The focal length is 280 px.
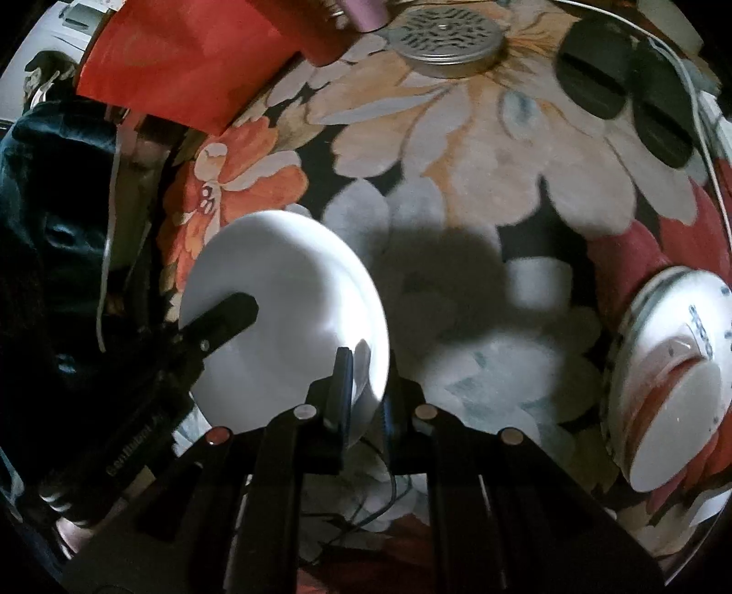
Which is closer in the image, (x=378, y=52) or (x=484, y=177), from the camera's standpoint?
(x=484, y=177)

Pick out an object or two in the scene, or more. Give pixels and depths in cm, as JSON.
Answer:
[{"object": "plate", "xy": [284, 320], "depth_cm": 14.6}]

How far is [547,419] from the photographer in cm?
19.9

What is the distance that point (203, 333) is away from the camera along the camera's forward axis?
114mm

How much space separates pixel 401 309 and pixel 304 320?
14.0 centimetres

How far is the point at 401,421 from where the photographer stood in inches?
2.95

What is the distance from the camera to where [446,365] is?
24.5 centimetres

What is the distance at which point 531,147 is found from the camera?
0.214 m

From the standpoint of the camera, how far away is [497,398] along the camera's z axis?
22.2 centimetres

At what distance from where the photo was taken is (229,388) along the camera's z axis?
13.1 centimetres

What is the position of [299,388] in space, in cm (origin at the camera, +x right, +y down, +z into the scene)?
(-3.4, 5.3, 14.5)

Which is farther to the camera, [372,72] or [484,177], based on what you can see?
[372,72]

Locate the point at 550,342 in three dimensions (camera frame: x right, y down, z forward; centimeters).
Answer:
(16.7, 4.5, 20.6)

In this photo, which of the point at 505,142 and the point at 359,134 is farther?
the point at 359,134

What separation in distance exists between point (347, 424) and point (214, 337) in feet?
0.249

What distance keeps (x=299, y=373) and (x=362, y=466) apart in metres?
0.198

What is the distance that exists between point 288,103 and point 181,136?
1.157 feet

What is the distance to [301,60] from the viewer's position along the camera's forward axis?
0.349m
